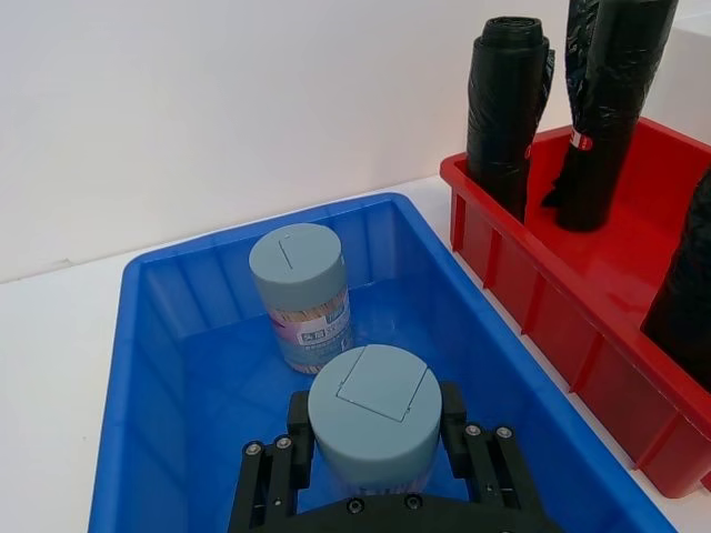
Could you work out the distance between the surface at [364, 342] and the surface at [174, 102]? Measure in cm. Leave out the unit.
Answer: 22.5
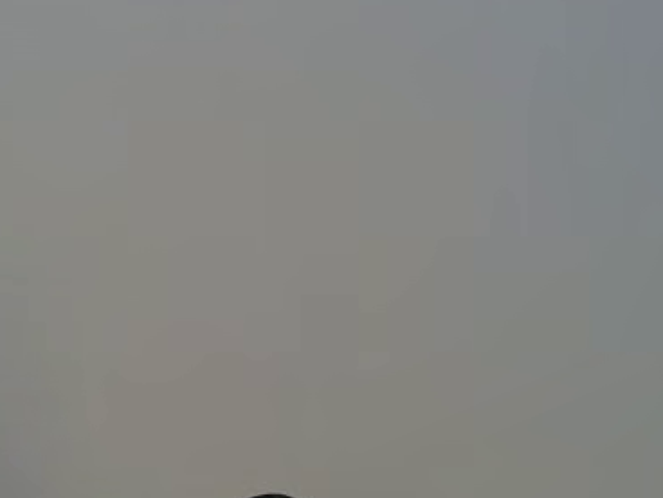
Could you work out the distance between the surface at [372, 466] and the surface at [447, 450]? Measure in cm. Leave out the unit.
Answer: 4.3
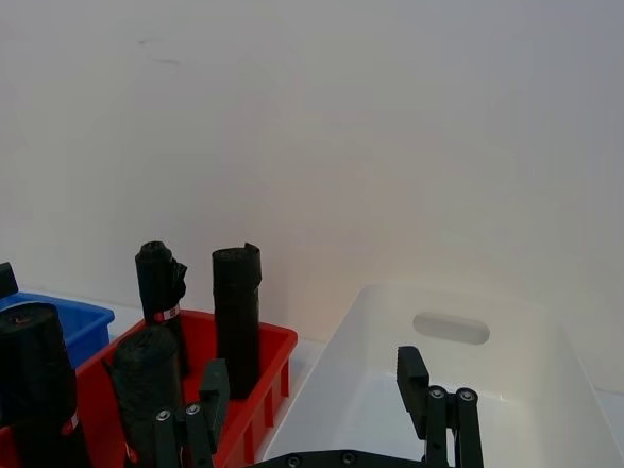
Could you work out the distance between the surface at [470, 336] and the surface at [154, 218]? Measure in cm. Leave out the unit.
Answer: 43.1
